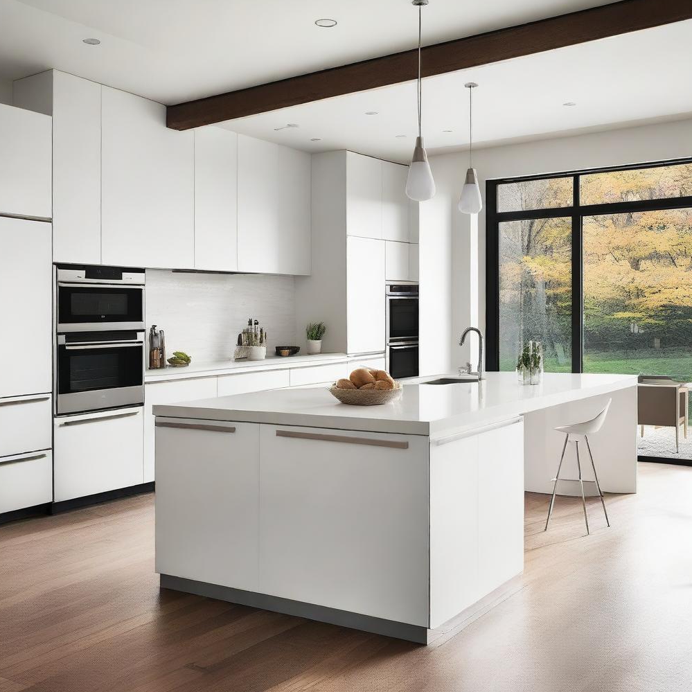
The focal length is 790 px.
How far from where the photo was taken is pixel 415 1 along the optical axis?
3.84 m

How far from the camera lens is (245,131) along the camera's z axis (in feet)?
20.8

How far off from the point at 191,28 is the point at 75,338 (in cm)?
204

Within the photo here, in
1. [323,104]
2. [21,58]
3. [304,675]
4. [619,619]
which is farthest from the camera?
[323,104]

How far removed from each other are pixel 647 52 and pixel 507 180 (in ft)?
9.65

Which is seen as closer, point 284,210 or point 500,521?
point 500,521

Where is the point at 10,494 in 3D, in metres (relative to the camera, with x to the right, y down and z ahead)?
(-1.97, 0.87, 4.64)

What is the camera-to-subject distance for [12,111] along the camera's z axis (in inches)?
181

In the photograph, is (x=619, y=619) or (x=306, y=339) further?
(x=306, y=339)

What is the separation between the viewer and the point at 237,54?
4.60 meters

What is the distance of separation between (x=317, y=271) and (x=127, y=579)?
4.00 m

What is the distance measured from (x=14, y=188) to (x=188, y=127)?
4.78 feet

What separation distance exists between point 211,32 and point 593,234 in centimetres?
412

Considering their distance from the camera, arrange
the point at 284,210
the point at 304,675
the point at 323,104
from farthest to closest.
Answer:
the point at 284,210
the point at 323,104
the point at 304,675

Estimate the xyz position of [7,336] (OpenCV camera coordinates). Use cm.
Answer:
(-197, -5, 460)

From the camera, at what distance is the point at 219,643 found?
291 centimetres

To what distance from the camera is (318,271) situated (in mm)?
7169

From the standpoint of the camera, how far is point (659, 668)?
270 centimetres

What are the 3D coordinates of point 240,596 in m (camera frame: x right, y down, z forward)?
(-0.44, 1.05, 3.32)

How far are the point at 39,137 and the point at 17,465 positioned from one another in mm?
1961

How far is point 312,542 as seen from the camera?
10.2 ft

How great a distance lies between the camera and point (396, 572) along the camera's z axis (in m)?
2.91
